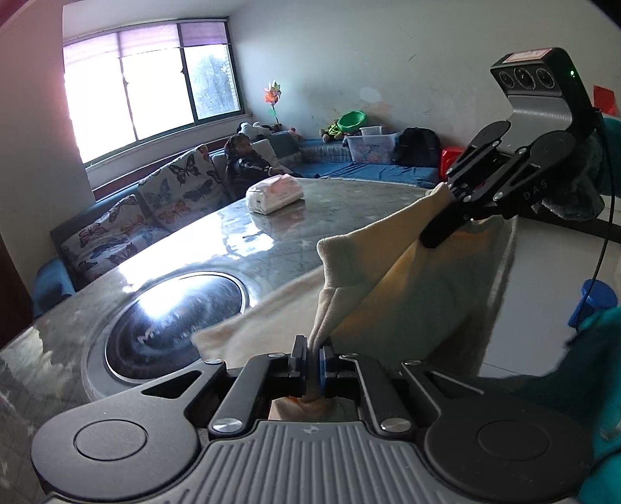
[INFO] distance camera to the spot at pixel (300, 434): 0.2 feet
[INFO] range to the spot at pixel (492, 76): 4.5 feet
[INFO] nearer of the spot at pixel (174, 166) and the spot at pixel (468, 404): the spot at pixel (468, 404)
